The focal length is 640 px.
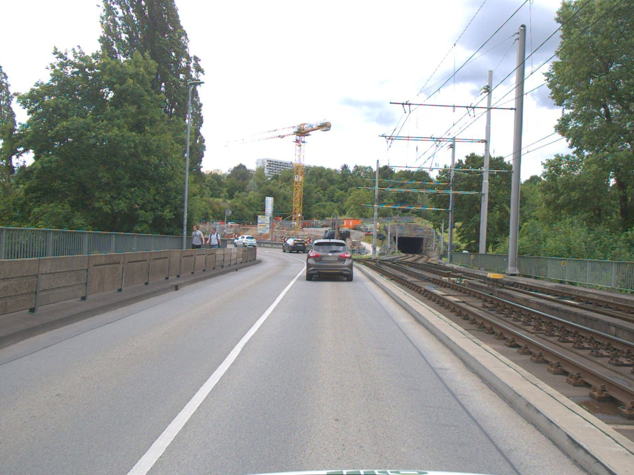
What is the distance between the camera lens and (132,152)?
2945cm

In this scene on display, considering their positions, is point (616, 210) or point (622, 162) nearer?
point (622, 162)

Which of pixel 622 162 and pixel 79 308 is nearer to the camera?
pixel 79 308

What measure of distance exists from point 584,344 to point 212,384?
6.01m

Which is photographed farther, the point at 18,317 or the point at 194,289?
the point at 194,289

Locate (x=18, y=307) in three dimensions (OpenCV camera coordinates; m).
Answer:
(-4.40, 0.98, 9.65)

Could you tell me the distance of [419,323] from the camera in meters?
11.8

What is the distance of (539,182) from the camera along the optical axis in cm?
5903

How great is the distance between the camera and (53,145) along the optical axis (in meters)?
34.1

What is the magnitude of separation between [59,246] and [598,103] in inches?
2066

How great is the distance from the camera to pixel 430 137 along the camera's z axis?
1672 inches

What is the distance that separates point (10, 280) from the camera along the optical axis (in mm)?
9305

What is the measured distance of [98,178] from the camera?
101ft

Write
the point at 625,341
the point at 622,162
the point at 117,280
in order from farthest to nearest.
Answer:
the point at 622,162 > the point at 117,280 > the point at 625,341

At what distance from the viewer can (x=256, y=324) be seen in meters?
11.2

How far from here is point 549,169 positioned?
5759 centimetres

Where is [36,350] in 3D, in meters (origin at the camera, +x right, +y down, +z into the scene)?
(-3.56, 1.38, 8.31)

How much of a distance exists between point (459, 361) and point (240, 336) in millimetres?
3438

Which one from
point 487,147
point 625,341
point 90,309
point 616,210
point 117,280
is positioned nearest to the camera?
point 625,341

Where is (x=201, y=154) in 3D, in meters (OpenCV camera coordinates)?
(-8.98, -6.15, 50.39)

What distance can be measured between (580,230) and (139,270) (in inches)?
1592

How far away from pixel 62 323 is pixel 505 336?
709 centimetres

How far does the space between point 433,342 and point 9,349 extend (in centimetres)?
583
